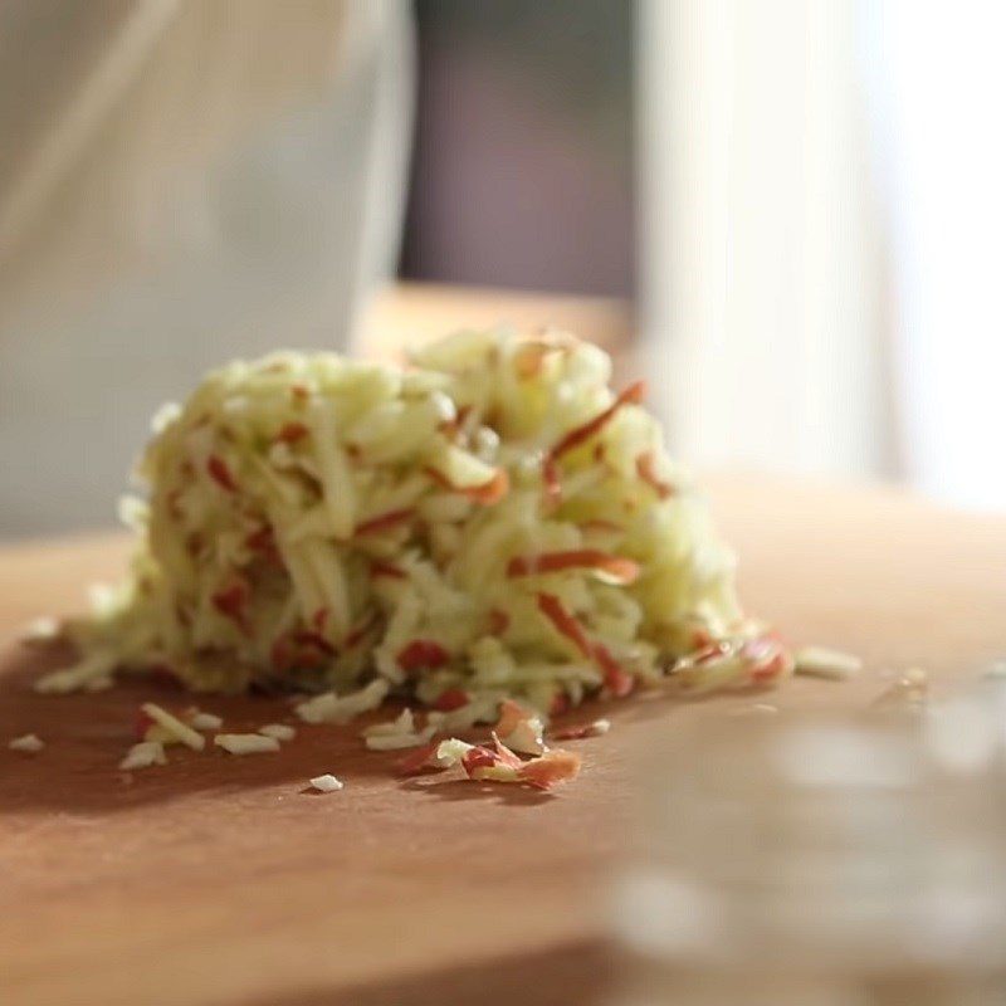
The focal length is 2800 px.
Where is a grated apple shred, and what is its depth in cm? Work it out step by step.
Pixel: (421, 545)
Opposite edges: (138, 538), (723, 545)
Size in pixels = √((723 − 138)² + (545 − 538)²) = 585 px
True size ≈ 10.8 cm
Depth = focal length × true size / size in pixels = 2800 × 10.8 / 585 = 51.7 cm
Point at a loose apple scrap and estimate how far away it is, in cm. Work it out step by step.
Pixel: (501, 753)
Opposite edges: (399, 762), (577, 755)
Size in pixels = √((577 − 399)² + (762 − 755)²) = 178 px
True size ≈ 2.9 cm
Depth = focal length × true size / size in pixels = 2800 × 2.9 / 178 = 45.6 cm
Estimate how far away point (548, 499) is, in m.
0.512
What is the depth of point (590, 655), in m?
0.504
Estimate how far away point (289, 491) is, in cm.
51.1
